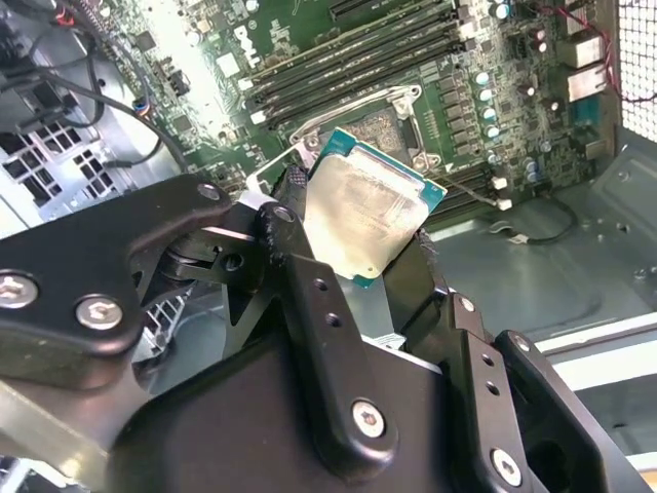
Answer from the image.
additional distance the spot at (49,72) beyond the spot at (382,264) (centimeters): 12
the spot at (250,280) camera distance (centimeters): 11
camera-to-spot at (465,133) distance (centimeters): 30
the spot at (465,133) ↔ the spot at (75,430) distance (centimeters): 30
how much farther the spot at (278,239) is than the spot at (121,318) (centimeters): 4
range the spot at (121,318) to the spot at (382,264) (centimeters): 11
